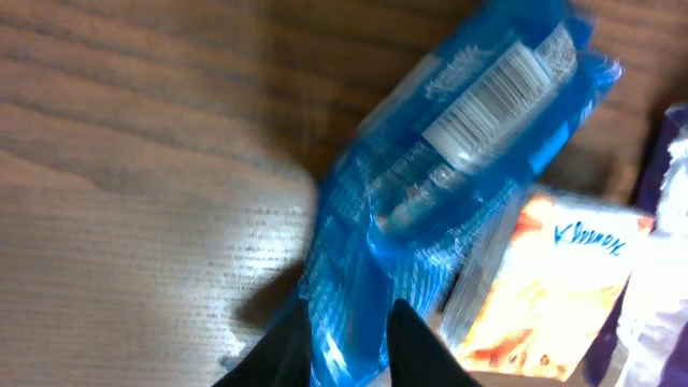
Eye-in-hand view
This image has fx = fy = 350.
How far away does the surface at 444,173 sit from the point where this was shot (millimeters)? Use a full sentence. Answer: The surface at 444,173 lies at roughly 99 mm from the camera.
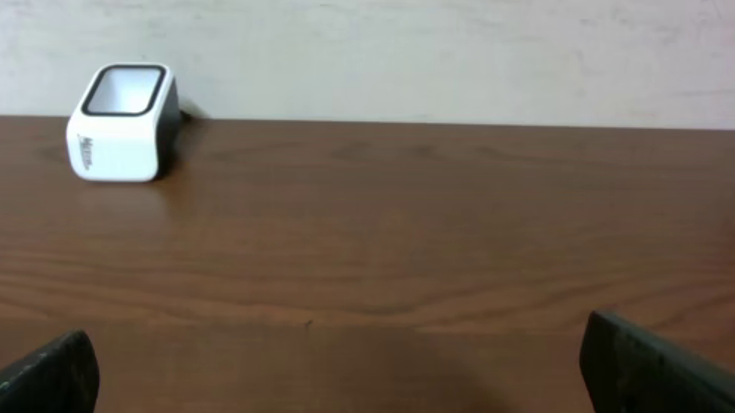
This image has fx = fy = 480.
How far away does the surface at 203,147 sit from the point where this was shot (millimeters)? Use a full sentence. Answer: The surface at 203,147 lies at roughly 534 mm from the camera.
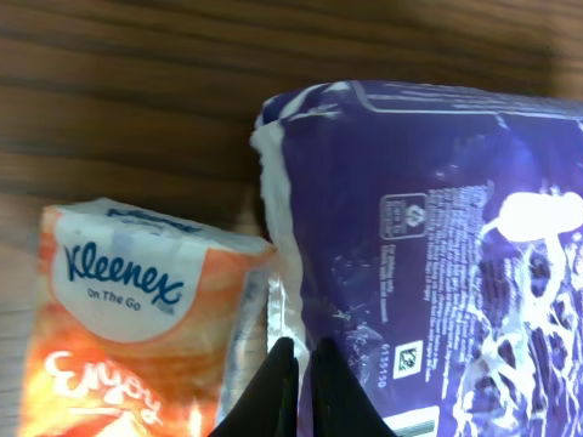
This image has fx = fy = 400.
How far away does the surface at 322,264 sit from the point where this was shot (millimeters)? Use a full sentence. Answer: The surface at 322,264 lies at roughly 85 mm from the camera.
